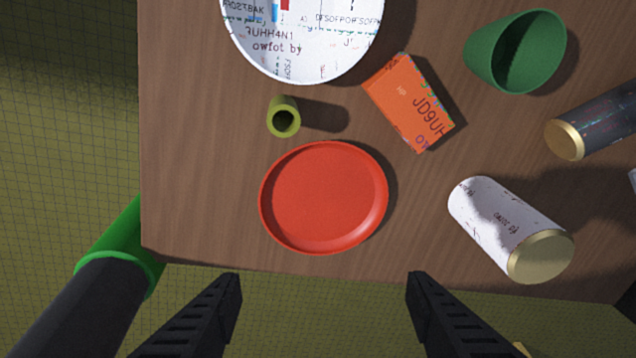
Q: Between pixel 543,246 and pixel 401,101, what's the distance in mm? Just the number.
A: 185
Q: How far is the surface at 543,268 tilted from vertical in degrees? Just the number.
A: 90
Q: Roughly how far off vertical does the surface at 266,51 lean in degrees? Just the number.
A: 42
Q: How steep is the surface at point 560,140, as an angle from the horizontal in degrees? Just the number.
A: 90
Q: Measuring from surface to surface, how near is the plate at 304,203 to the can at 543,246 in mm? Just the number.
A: 85
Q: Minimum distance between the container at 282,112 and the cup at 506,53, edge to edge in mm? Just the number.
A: 166
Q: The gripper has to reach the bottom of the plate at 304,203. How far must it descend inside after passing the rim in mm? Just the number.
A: 13
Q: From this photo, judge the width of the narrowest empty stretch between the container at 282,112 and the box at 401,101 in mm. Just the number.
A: 69
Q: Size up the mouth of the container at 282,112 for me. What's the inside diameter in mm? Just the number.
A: 21
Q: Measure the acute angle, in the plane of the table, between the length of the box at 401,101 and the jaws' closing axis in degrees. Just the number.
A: 50
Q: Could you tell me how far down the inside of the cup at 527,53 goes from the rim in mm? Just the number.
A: 59
